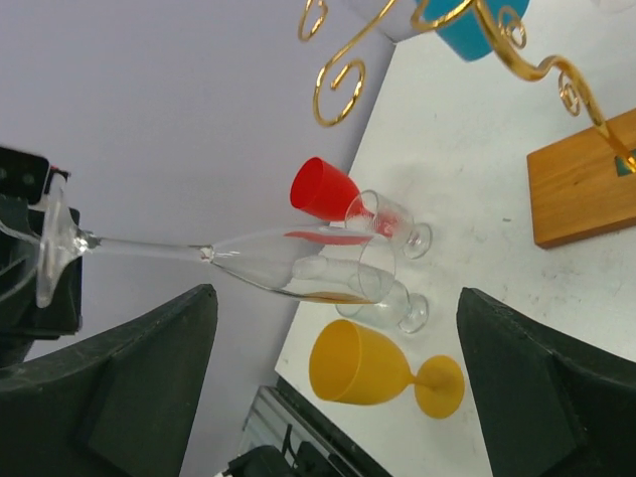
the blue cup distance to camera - 15.8 inches
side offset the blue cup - 4.5 inches to the right
